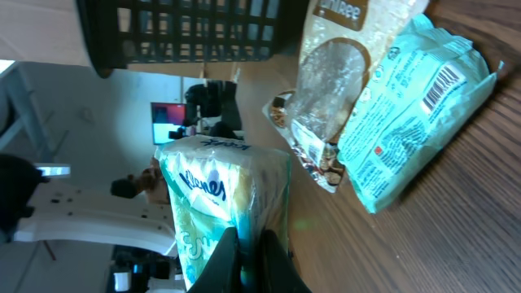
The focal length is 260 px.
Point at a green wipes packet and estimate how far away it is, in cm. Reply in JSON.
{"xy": [431, 84], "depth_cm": 15.6}
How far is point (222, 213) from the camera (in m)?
0.10
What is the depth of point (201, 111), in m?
3.58
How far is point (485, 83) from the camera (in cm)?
13.1
